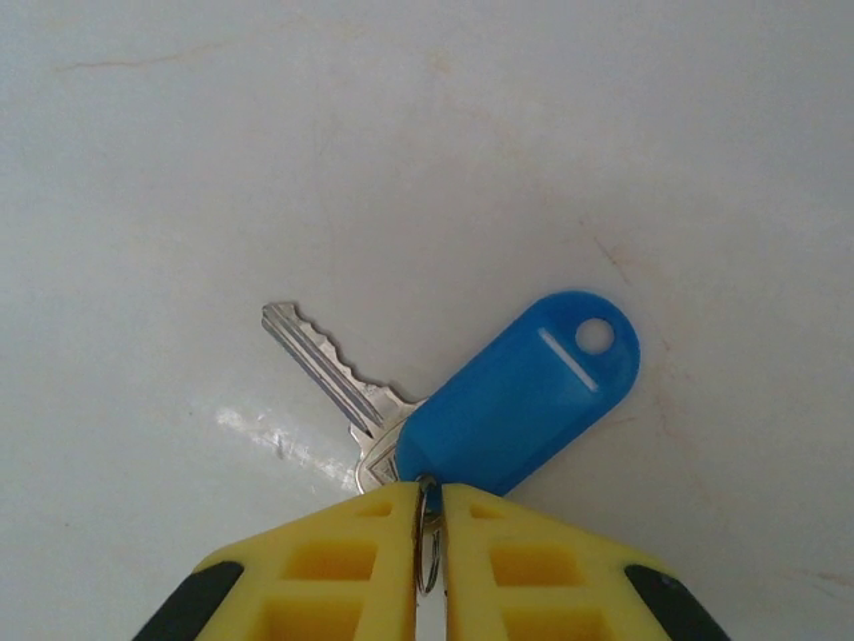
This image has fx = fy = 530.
I'm curious, is the blue plastic tag wider than 10 mm?

yes

The silver key stays where it is. Does the blue plastic tag need to be moved left or right to reach it?

left

